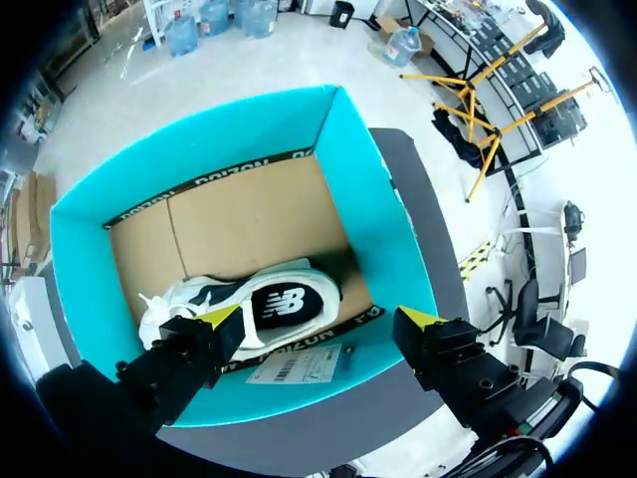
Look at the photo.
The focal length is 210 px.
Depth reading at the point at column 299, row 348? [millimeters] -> 265
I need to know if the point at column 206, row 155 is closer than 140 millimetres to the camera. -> No.
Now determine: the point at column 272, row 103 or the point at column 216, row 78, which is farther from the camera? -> point at column 216, row 78
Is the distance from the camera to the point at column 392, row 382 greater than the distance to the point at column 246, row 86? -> No.
